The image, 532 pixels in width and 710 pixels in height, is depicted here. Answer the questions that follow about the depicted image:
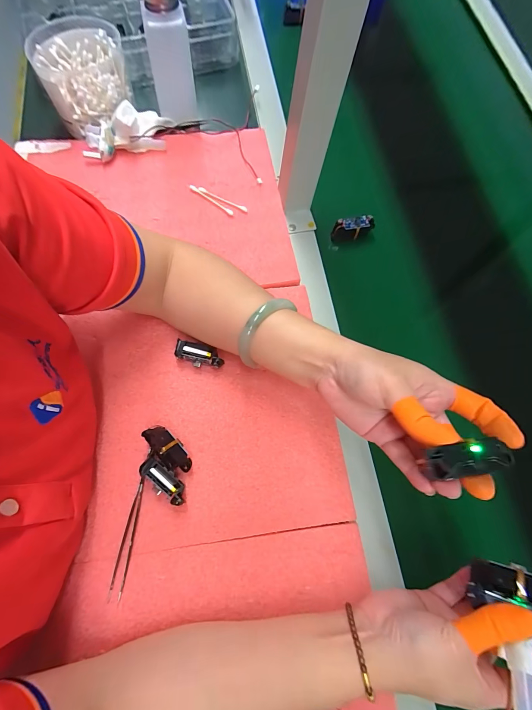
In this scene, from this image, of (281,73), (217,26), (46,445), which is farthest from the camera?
(281,73)

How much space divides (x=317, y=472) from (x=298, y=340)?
0.449ft

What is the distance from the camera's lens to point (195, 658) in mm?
185

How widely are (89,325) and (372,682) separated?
1.336 ft

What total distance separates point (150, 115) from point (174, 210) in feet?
0.459

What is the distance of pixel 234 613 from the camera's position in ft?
0.764

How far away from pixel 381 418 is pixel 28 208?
0.279m

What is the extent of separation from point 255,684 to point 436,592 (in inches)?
6.45

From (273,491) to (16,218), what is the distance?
285mm

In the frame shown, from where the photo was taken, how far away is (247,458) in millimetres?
292

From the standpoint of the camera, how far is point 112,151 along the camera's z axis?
431 mm

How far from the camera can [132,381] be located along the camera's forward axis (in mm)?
314

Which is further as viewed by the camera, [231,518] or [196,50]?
[196,50]

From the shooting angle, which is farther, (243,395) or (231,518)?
(243,395)

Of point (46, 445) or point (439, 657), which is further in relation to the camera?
point (46, 445)

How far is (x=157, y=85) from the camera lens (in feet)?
1.527

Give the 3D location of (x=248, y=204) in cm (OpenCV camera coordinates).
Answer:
(-2.7, -18.8, 42.1)

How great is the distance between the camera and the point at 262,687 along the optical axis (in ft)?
0.566

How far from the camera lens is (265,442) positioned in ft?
0.985

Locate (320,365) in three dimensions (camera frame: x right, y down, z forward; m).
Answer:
(0.044, 0.014, 0.249)

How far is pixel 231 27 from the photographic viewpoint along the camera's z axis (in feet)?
1.657

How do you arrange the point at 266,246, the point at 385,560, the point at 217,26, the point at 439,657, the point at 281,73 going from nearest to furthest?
the point at 439,657, the point at 385,560, the point at 266,246, the point at 217,26, the point at 281,73

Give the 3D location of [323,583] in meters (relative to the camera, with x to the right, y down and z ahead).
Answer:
(0.052, 0.213, 0.248)
